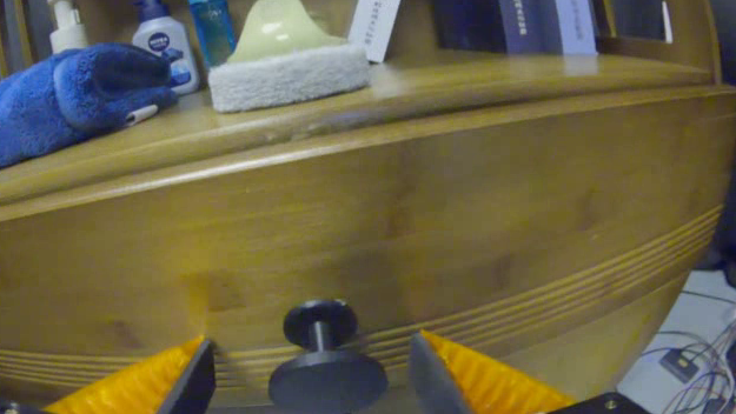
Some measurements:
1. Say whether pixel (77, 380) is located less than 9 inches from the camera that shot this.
yes
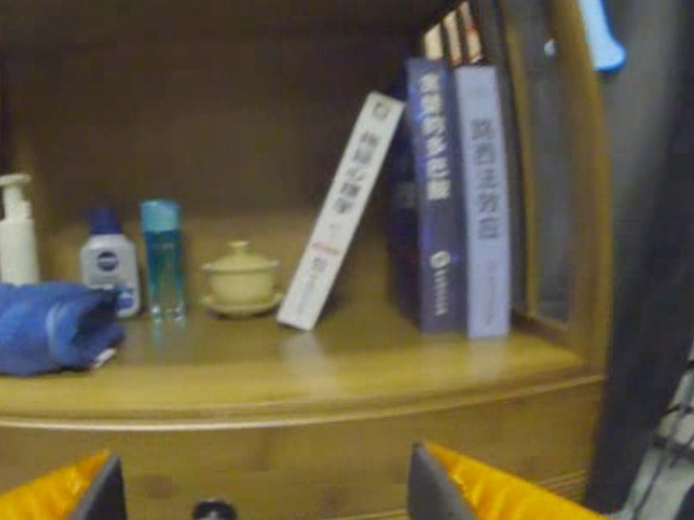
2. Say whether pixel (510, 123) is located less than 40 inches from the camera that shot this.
yes
